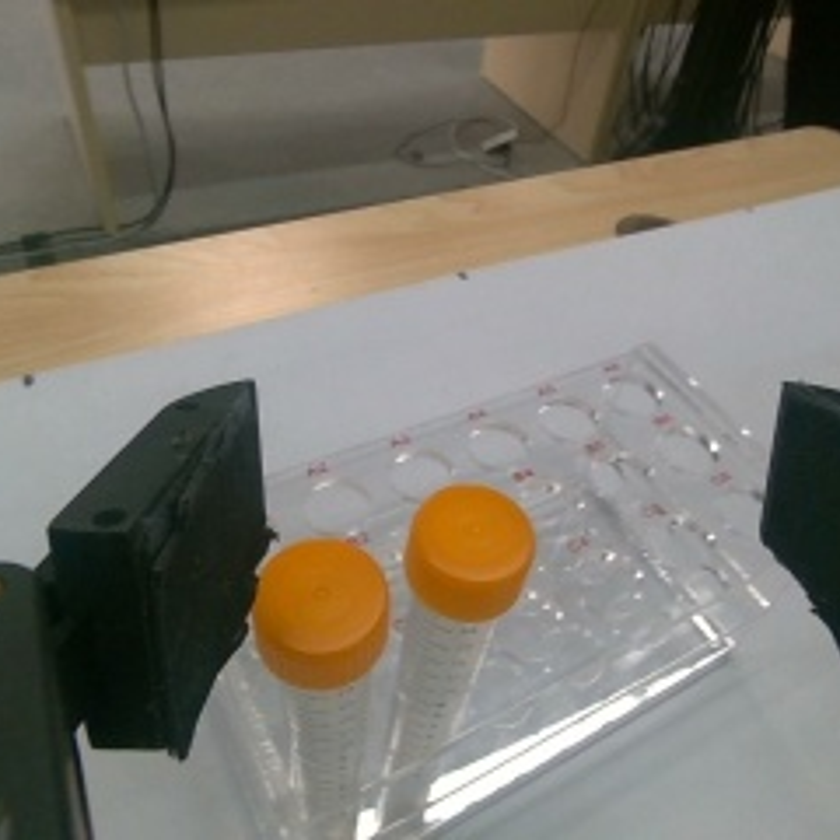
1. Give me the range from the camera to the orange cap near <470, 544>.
12.2 centimetres.
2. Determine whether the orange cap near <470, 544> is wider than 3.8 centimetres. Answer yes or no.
No.
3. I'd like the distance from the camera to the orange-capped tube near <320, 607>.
11.2 centimetres.
